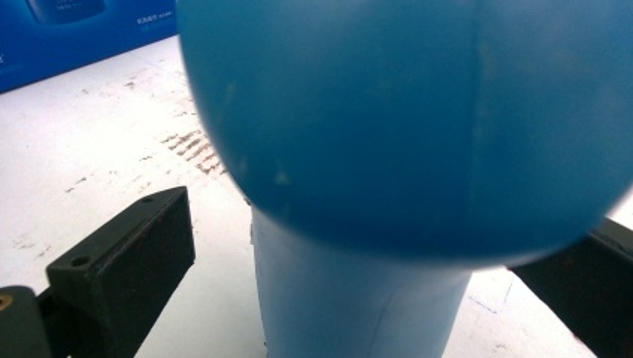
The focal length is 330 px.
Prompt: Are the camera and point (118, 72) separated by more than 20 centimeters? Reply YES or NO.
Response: YES

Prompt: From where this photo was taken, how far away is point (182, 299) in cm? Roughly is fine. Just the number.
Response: 17

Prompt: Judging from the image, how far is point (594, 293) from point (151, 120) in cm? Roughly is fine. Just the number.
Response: 31

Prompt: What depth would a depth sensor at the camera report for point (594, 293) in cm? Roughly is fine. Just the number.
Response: 7

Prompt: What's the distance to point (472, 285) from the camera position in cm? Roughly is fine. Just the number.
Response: 17

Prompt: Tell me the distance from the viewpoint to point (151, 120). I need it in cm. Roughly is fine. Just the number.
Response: 29

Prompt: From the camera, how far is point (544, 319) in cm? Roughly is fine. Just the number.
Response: 16

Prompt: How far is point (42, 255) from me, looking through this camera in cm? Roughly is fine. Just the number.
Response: 18

